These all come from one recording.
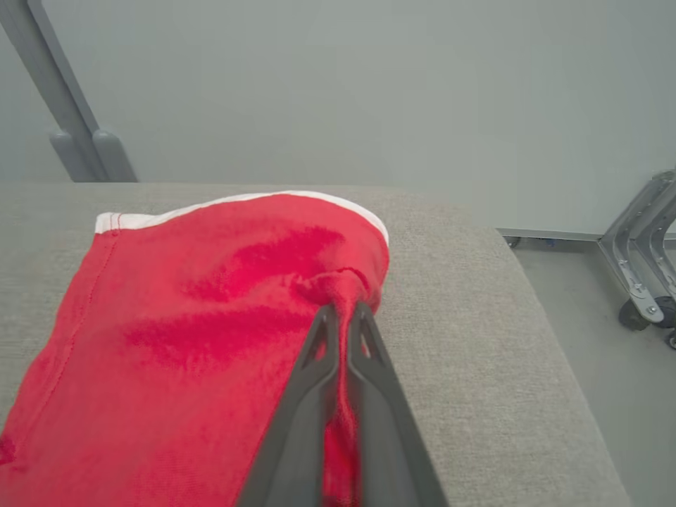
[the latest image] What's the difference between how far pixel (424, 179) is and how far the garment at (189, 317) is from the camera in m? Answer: 0.470 metres
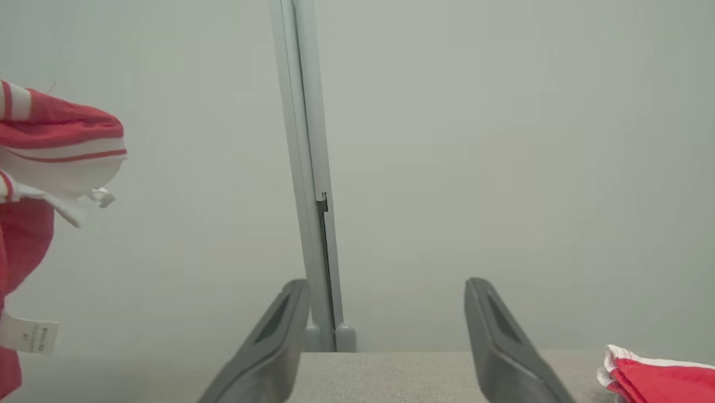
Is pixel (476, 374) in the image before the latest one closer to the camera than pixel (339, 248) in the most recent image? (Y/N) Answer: Y
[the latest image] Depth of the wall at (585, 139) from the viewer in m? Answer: 0.611 metres
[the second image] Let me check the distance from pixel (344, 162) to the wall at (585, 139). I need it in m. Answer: 0.397 metres
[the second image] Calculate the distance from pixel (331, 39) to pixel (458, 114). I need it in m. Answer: 0.236 metres
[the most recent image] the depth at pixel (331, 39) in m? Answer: 0.659 metres
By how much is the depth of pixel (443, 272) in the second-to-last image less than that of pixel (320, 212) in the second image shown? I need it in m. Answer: 0.478 metres
